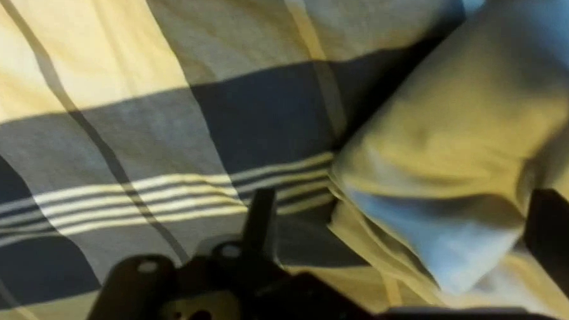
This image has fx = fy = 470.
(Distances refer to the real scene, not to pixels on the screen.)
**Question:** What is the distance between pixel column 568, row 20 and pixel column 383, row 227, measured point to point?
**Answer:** Straight line: 13.3 centimeters.

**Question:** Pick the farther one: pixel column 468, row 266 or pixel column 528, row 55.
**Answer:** Pixel column 468, row 266.

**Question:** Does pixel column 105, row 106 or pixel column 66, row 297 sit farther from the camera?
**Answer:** Pixel column 66, row 297 is more distant.

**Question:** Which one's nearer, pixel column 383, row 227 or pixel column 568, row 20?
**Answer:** Pixel column 568, row 20 is closer to the camera.

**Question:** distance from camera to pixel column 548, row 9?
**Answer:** I'd say 17.0 centimeters.

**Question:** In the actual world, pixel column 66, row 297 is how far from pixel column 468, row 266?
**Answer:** My estimate is 32.9 centimeters.

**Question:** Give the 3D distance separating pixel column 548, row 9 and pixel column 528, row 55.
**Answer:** I get 1.8 centimeters.

